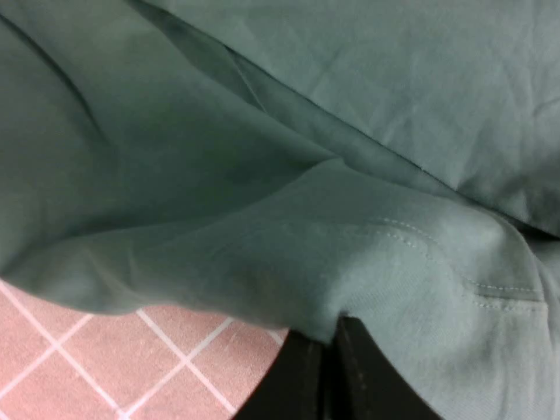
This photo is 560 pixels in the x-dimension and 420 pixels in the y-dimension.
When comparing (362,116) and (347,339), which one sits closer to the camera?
(347,339)

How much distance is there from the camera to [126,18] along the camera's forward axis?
258 mm

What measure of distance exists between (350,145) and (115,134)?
117mm

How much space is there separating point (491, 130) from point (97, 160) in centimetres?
20.0

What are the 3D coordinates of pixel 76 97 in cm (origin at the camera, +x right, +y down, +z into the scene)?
(-9.7, -5.4, 26.0)

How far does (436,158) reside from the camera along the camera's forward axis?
275mm

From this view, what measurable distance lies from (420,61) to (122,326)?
0.204 metres

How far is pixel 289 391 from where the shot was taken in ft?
0.273

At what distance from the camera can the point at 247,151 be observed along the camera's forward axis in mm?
258

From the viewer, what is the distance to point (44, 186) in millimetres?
255

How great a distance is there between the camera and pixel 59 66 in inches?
10.21

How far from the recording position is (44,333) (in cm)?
26.8

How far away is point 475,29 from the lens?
0.896ft

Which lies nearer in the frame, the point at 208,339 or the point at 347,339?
the point at 347,339

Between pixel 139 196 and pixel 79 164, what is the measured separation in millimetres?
32

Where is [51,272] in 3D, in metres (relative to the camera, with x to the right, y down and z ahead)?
(-0.106, 0.029, 0.252)

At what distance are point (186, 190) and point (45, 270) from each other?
75 mm

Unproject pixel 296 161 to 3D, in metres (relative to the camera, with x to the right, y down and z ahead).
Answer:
(0.008, -0.024, 0.257)

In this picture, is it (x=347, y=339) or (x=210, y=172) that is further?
(x=210, y=172)

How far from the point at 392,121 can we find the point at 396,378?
0.207 metres

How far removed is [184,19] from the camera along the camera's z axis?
0.875ft
